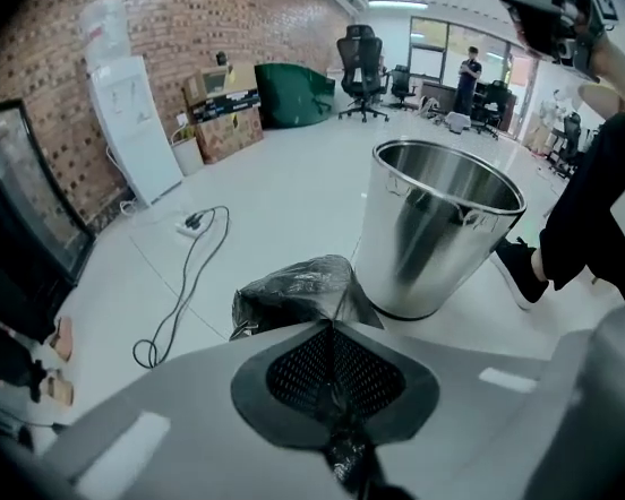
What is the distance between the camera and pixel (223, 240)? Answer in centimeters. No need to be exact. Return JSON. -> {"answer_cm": 57}
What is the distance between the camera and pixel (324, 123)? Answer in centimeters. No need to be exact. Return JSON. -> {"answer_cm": 174}
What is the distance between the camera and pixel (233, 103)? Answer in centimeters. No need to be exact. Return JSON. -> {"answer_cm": 104}
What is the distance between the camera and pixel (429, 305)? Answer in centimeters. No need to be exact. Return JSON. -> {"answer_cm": 29}
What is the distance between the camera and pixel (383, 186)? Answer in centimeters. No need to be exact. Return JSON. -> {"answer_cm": 20}
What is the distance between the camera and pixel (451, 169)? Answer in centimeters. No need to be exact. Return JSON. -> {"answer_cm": 26}
